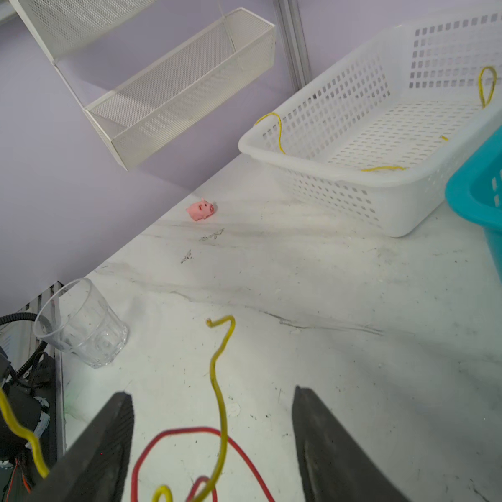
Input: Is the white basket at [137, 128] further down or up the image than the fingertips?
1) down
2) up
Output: 2
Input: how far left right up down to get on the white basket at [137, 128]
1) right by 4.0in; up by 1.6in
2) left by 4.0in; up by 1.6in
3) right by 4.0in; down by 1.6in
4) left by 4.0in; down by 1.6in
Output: 2
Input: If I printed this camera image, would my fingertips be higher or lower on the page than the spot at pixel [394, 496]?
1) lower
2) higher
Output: 2
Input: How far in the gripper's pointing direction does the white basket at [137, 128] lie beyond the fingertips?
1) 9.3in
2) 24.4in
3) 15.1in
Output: 3
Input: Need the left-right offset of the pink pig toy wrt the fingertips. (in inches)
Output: left by 0.3in
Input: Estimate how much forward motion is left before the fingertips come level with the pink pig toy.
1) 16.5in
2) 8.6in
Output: 1
